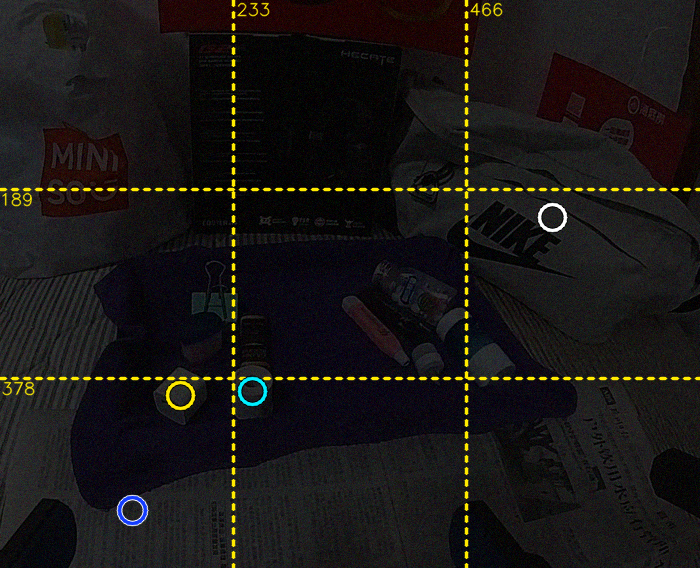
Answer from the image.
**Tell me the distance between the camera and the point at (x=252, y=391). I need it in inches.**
11.7 inches

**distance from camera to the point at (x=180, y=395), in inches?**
11.3 inches

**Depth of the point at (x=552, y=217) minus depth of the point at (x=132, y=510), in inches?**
8.0 inches

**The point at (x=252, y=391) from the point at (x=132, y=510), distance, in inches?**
4.6 inches

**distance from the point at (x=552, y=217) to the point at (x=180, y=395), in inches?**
15.5 inches

